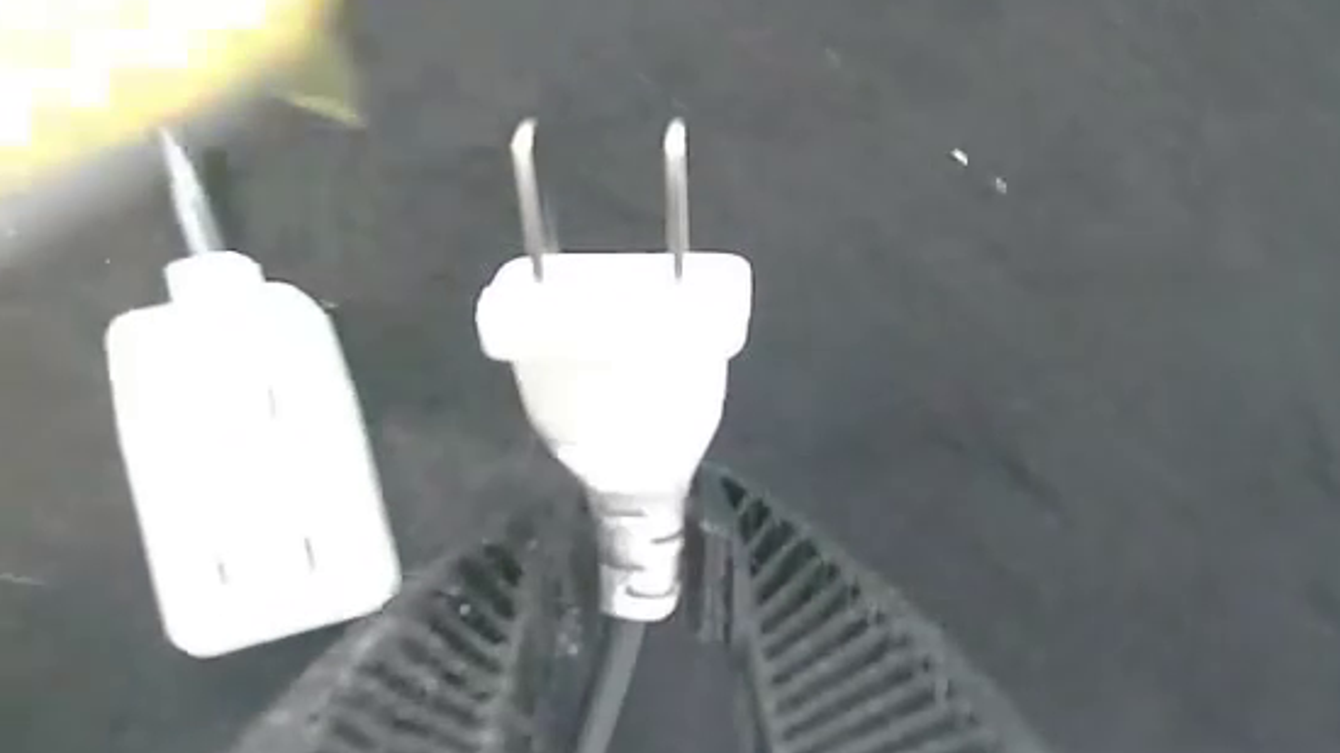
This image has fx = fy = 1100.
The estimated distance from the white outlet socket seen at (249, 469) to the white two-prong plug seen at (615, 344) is 8 cm.
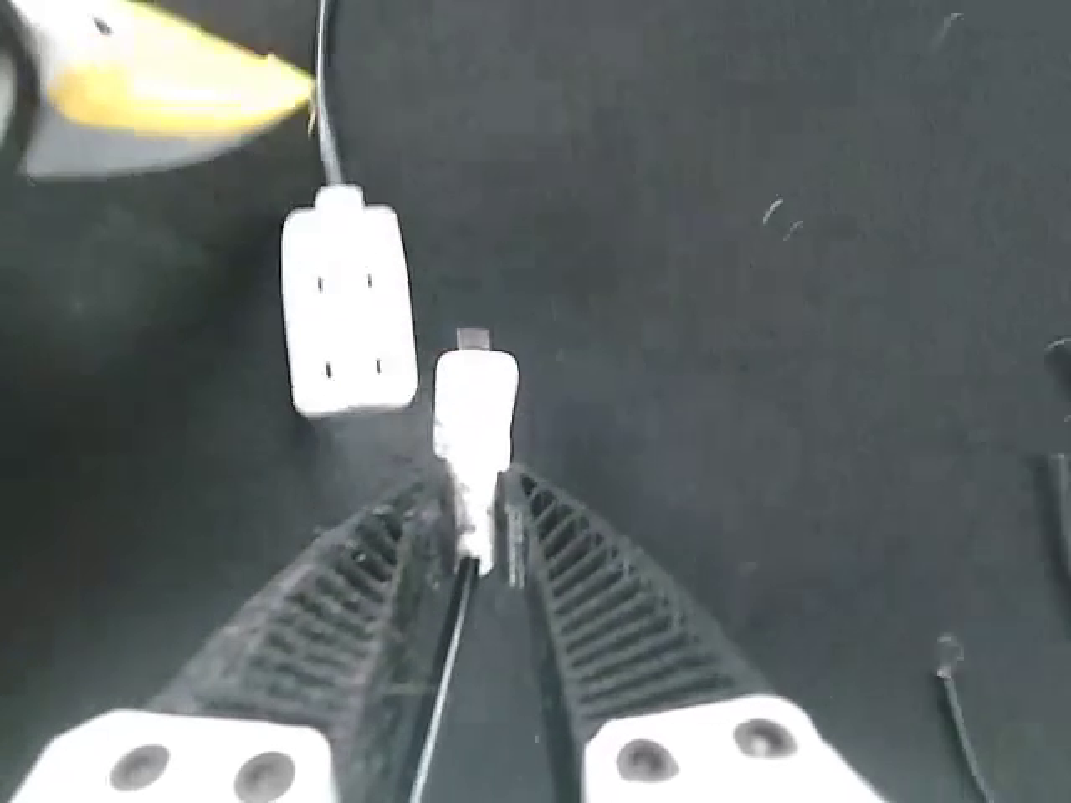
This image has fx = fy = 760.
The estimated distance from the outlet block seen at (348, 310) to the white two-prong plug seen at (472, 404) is 7 cm.
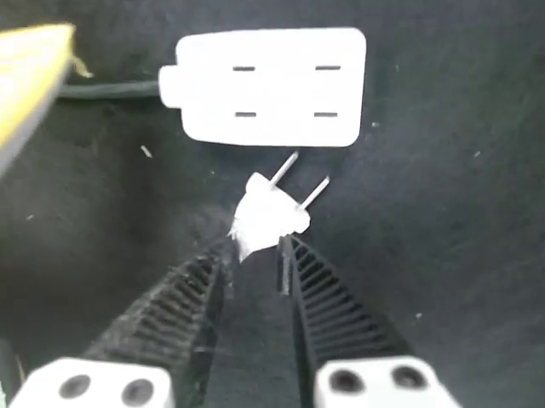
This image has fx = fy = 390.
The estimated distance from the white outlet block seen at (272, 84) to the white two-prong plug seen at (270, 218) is 5 cm.
